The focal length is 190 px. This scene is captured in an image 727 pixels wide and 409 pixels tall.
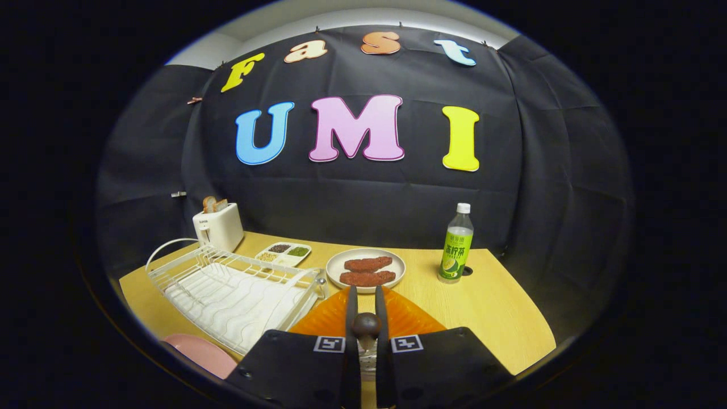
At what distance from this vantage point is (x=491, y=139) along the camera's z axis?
59.5 centimetres

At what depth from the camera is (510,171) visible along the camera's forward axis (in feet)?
2.033

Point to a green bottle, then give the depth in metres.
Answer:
(456,245), 0.365 metres

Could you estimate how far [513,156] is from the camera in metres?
0.602

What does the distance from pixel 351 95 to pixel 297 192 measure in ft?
1.626

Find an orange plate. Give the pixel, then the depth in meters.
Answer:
(409, 318), 0.090 meters

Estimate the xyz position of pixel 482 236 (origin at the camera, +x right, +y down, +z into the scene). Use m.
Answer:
(0.495, 0.118, 0.690)

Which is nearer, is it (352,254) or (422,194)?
(352,254)

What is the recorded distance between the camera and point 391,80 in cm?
56.6

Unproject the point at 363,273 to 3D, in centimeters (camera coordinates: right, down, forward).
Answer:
(-1.0, 17.4, 43.9)

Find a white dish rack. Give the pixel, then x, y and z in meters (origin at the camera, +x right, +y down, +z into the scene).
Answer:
(239, 289), at (-0.302, 0.210, 0.323)

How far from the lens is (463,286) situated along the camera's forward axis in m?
0.374

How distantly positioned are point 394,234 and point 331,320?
62.7 cm

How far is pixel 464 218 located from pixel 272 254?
0.553m

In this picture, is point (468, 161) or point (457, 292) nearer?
point (457, 292)

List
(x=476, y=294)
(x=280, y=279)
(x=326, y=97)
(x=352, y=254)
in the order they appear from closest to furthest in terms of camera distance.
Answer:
(x=476, y=294)
(x=280, y=279)
(x=352, y=254)
(x=326, y=97)

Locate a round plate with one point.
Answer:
(341, 264)

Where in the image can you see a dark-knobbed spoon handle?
(366, 325)

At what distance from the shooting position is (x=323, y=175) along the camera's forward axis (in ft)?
2.206

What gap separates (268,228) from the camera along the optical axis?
743 millimetres

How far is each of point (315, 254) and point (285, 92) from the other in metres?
0.780

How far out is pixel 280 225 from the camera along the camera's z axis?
73.4 cm
